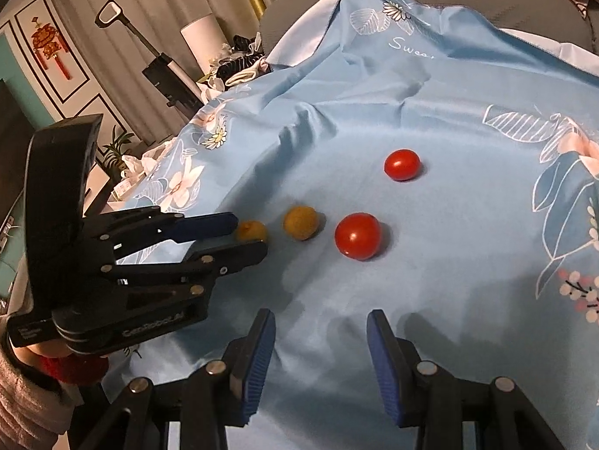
**Wider than 50mm? I mean the yellow-green fruit located at column 301, row 223. (Y/N)**
N

**Set the gripper width for the tomato located at column 359, row 233: how wide is it?**
30mm

**What's nearer the camera in this picture, the yellow-green fruit located at column 301, row 223 or the white roll?**
The yellow-green fruit

